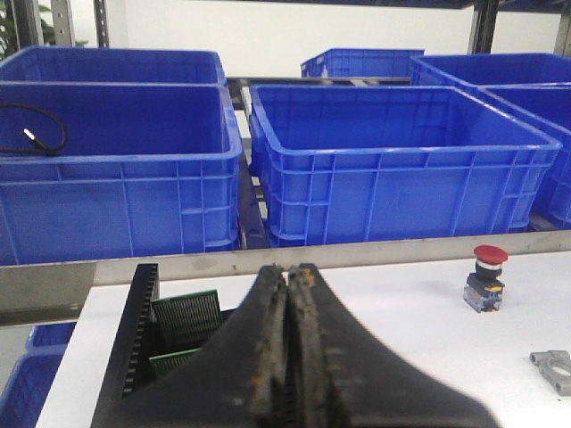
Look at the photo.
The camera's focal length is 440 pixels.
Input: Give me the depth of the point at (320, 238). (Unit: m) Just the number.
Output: 0.637
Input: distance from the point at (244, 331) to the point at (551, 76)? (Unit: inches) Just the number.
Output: 55.7
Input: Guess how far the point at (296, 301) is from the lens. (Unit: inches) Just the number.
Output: 4.2
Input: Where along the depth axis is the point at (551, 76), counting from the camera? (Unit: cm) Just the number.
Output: 123.2
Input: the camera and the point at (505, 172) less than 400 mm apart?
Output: no
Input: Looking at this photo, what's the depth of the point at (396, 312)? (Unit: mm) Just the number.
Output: 546
